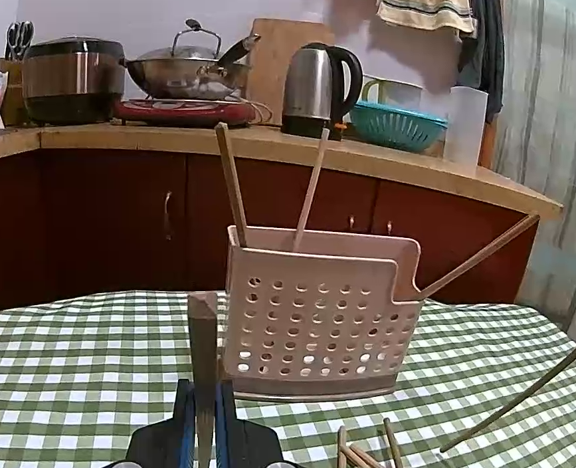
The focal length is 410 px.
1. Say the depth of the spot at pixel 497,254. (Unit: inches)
30.8
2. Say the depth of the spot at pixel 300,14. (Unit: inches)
46.8
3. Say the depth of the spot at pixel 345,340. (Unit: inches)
13.9
